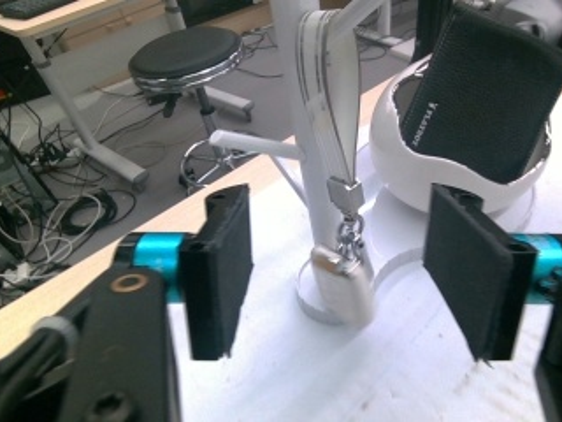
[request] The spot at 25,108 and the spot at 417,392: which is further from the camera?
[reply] The spot at 25,108
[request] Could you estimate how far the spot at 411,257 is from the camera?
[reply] Roughly 0.291 m
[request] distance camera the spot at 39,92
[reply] Roughly 2.205 m
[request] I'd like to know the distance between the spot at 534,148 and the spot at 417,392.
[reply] Roughly 0.195 m
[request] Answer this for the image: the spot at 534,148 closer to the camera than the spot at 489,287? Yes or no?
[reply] No
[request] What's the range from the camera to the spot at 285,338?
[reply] Roughly 0.267 m
